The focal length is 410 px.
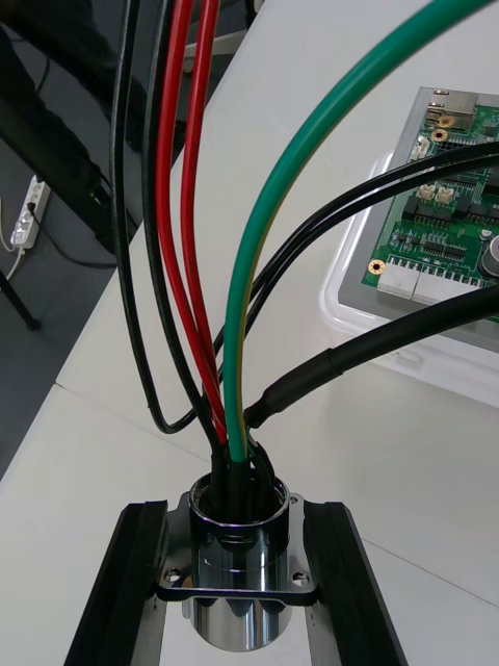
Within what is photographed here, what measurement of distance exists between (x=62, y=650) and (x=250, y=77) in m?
0.629

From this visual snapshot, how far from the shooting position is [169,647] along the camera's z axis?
0.319 metres

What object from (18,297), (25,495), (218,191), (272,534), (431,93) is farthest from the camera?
(18,297)

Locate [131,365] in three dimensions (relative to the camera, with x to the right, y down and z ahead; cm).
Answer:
(-11.6, 3.5, 41.4)

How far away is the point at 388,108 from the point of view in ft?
1.459

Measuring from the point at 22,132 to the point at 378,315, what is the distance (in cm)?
71.1

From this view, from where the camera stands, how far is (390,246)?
22.4cm

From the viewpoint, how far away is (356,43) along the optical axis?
481mm

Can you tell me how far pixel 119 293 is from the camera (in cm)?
44.9

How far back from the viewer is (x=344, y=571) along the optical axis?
0.082 meters

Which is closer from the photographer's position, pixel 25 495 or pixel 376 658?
pixel 376 658

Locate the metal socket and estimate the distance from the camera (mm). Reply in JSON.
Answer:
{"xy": [238, 567], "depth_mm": 94}

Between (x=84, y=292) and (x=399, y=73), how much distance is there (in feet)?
3.822

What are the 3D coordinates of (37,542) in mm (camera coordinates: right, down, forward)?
(-193, 197, 375)

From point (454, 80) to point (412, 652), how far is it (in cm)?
53.2

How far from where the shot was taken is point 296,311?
0.390m

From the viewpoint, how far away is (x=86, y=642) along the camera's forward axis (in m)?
0.066

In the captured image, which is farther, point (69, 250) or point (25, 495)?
point (69, 250)
